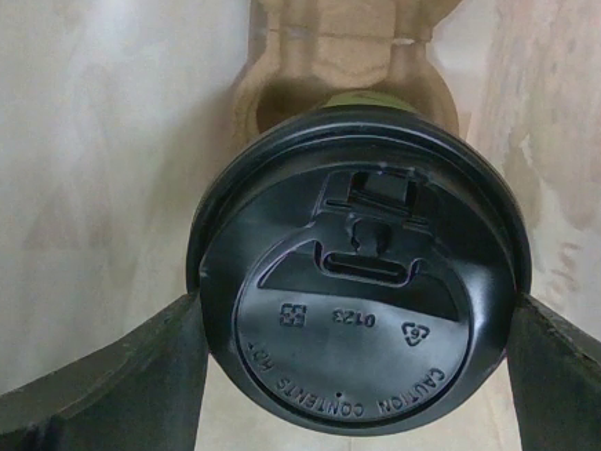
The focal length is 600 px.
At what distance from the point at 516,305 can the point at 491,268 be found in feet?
0.04

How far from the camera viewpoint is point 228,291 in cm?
14.2

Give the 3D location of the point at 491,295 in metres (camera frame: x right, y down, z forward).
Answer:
(0.044, 0.016, 0.133)

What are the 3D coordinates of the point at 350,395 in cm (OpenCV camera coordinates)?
(1.3, 4.3, 15.0)

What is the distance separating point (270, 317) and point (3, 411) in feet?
0.23

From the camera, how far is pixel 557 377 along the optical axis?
0.10 meters

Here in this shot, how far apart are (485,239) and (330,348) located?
0.05m

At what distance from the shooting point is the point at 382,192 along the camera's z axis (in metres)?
0.13

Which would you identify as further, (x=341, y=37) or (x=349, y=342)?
(x=341, y=37)

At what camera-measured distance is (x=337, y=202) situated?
0.429ft

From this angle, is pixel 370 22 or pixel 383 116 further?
pixel 370 22

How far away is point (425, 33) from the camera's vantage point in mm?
247

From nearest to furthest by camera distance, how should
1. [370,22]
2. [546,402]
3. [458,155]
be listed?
1. [546,402]
2. [458,155]
3. [370,22]

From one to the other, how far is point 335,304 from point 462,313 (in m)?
0.03

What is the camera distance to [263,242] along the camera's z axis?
136mm

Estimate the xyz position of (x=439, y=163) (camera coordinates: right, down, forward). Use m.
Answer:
(0.031, -0.014, 0.131)

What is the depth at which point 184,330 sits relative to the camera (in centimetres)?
12.5

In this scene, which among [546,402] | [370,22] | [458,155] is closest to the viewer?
[546,402]

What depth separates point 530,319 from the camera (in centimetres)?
12.1

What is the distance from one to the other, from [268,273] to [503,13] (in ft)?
0.56

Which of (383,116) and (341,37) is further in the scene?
(341,37)

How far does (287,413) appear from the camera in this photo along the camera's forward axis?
0.506 feet

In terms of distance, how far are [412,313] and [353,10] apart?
0.497 feet
